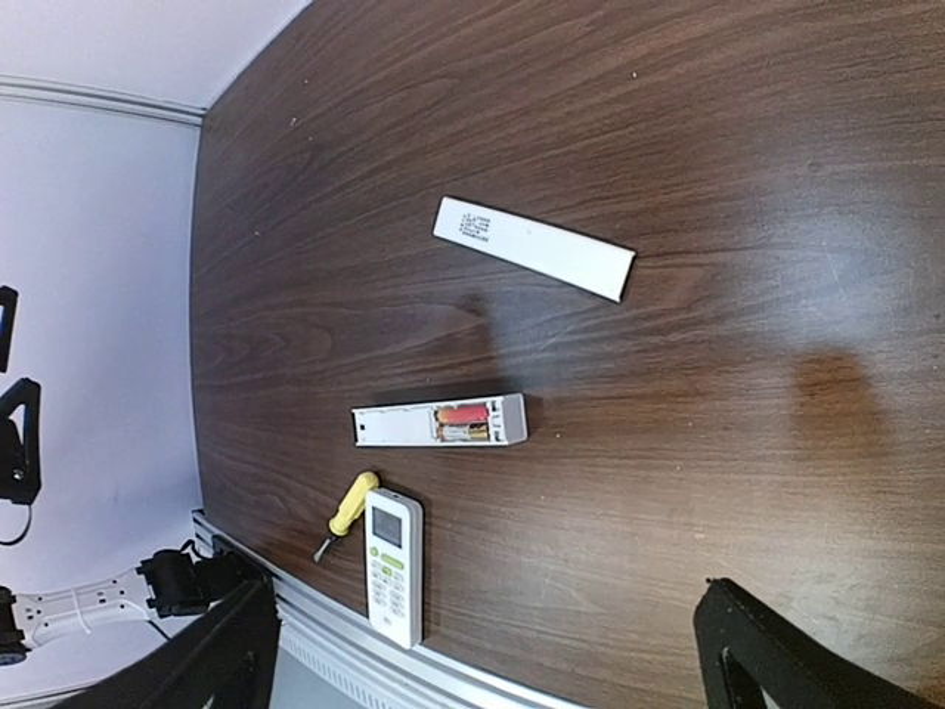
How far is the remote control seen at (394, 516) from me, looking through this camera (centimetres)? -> 37.2 centimeters
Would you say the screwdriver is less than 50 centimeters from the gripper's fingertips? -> yes
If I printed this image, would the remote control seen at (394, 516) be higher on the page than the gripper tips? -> yes
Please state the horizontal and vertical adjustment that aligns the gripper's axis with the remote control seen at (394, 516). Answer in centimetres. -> 6.8 centimeters left, 17.9 centimeters down
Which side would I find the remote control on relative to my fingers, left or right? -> left
